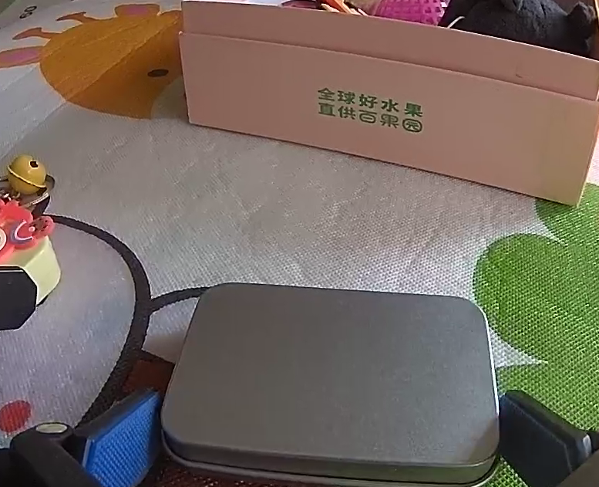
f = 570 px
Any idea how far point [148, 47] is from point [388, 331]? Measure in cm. Around 34.9 centimetres, point to point.
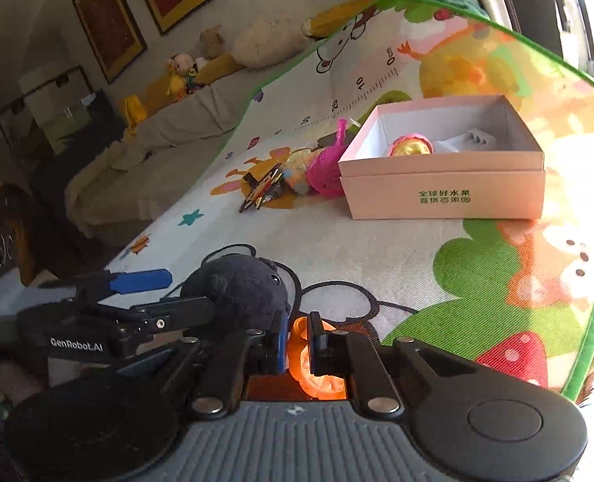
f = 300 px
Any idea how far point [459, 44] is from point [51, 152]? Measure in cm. Around 294.9 centimetres, point to point.
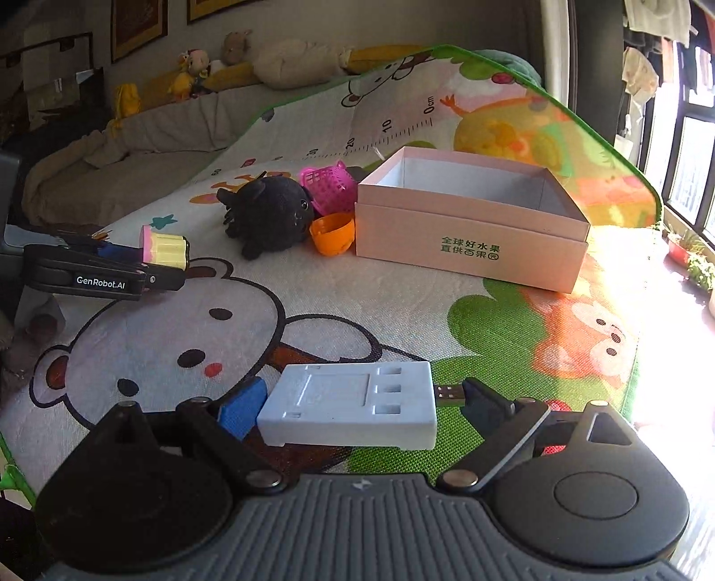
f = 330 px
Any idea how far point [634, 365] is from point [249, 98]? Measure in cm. Around 154.8 centimetres, point to point.
